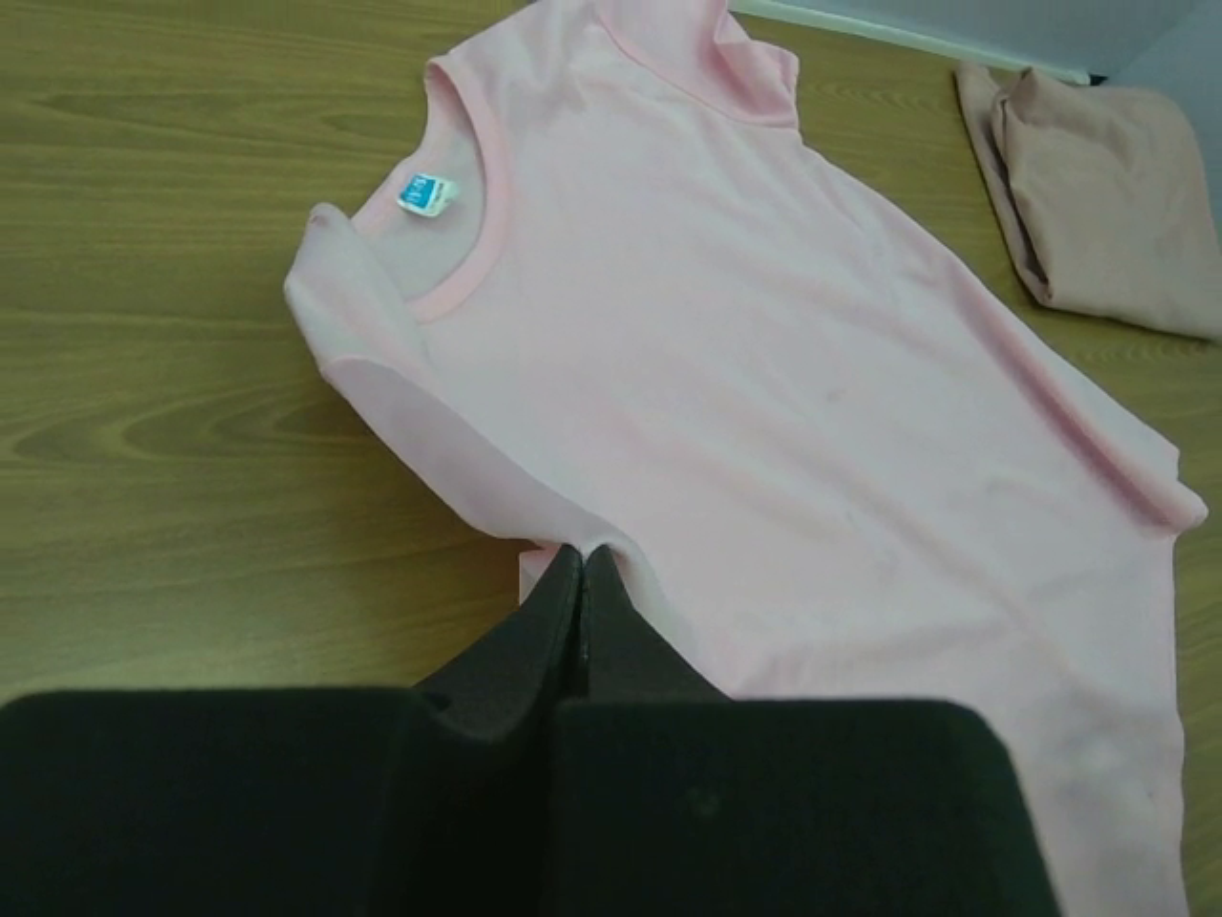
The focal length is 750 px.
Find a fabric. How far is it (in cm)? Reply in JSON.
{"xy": [669, 342], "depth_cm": 42.3}
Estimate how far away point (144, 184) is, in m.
0.340
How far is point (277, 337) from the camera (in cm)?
33.9
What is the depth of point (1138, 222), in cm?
62.3
